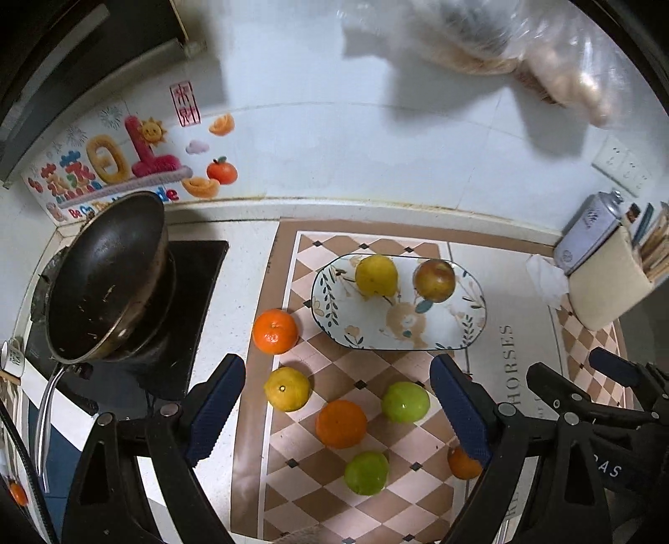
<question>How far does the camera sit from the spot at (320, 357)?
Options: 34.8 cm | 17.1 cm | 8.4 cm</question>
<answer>34.8 cm</answer>
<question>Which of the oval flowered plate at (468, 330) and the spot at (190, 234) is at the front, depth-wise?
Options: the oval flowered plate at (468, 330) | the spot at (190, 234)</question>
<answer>the oval flowered plate at (468, 330)</answer>
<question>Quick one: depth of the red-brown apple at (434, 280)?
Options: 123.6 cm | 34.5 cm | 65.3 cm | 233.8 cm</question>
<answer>34.5 cm</answer>
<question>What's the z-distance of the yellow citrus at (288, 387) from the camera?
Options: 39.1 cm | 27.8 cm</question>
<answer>27.8 cm</answer>
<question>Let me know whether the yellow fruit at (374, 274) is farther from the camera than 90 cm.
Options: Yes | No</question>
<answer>No</answer>
